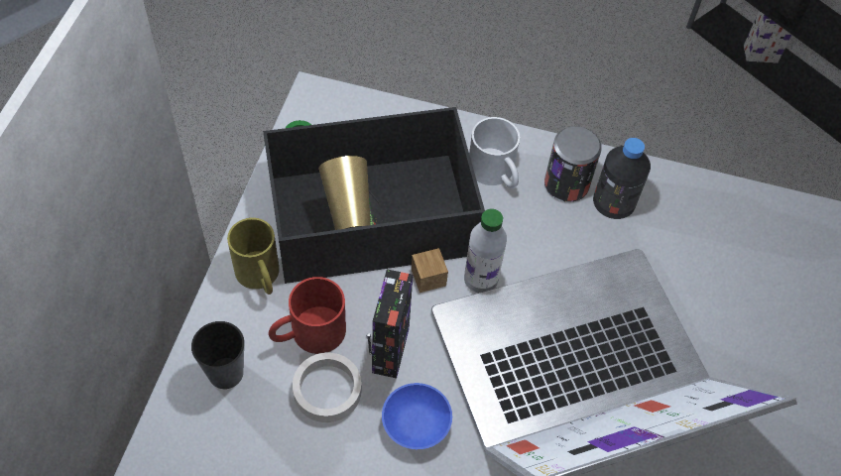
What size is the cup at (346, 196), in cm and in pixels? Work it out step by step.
True size ≈ 10.6 cm
Edges: (341, 157), (351, 227)
Size in pixels = sqrt((351 - 341)^2 + (227 - 157)^2) = 71 px
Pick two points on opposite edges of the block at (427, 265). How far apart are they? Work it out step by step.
True size ≈ 5.5 cm
Edges: (424, 252), (434, 288)
Size in pixels = sqrt((434 - 424)^2 + (288 - 252)^2) = 37 px
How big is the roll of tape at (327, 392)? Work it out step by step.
True size ≈ 9.9 cm
Edges: (327, 353), (327, 421)
Size in pixels = 421 - 353 = 68 px
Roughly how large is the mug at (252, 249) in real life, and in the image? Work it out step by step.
True size ≈ 10.6 cm
Edges: (247, 218), (258, 287)
Size in pixels = sqrt((258 - 247)^2 + (287 - 218)^2) = 70 px
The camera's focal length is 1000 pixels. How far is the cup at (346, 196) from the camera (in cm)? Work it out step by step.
Distance = focal length * true size / size in pixels = 1000 * 10.6 / 71 = 149.3 cm
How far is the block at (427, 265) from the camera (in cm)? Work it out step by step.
Distance = focal length * true size / size in pixels = 1000 * 5.5 / 37 = 148.6 cm
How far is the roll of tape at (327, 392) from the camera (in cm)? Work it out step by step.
Distance = focal length * true size / size in pixels = 1000 * 9.9 / 68 = 145.6 cm
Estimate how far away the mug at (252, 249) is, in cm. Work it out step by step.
Distance = focal length * true size / size in pixels = 1000 * 10.6 / 70 = 151.4 cm
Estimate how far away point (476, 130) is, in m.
1.602
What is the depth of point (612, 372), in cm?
144.6
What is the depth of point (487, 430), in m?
1.391
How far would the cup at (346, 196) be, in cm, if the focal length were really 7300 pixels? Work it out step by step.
Distance = focal length * true size / size in pixels = 7300 * 10.6 / 71 = 1089.9 cm
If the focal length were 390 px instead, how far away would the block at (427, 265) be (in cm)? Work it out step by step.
Distance = focal length * true size / size in pixels = 390 * 5.5 / 37 = 58.0 cm
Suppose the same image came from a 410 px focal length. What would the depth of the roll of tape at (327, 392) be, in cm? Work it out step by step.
Distance = focal length * true size / size in pixels = 410 * 9.9 / 68 = 59.7 cm
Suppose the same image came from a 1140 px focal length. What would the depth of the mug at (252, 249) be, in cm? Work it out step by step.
Distance = focal length * true size / size in pixels = 1140 * 10.6 / 70 = 172.6 cm
